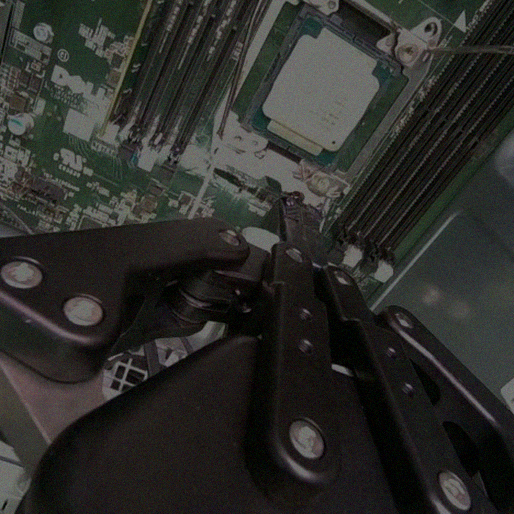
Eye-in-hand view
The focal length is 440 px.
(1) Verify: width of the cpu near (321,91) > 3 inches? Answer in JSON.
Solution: {"answer": false}
